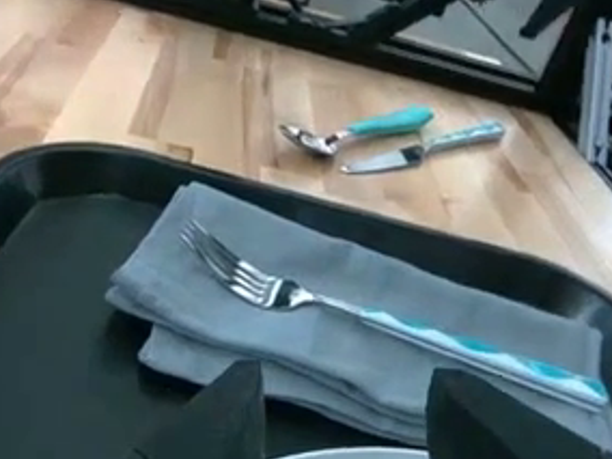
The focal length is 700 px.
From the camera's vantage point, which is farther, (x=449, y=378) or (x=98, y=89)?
(x=98, y=89)

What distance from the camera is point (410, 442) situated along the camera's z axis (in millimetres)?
287

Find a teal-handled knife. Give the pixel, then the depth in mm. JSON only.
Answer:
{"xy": [444, 141], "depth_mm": 599}

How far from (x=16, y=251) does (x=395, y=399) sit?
0.19 metres

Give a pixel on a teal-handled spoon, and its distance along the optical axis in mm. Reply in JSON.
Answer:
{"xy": [332, 141], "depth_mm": 527}

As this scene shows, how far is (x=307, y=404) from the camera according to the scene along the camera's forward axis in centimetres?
28.7

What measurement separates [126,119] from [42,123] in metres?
0.06

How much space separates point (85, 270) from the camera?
1.058ft

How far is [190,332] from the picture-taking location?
290 millimetres

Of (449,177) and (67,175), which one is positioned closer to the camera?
(67,175)

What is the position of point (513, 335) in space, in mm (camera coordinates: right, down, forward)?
(107, 55, 360)

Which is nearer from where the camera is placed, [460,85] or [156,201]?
[156,201]

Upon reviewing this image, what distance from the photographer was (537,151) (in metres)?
0.66

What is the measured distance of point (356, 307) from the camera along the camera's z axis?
34.8cm

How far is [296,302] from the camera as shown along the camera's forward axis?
333 mm

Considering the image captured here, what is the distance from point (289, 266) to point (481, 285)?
12.5 centimetres

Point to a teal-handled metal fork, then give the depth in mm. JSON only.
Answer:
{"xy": [300, 298], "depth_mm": 337}

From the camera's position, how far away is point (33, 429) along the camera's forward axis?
24.2 cm

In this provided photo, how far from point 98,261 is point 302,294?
10.0 cm

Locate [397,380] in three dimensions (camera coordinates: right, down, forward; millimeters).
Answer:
(40, 67, 305)
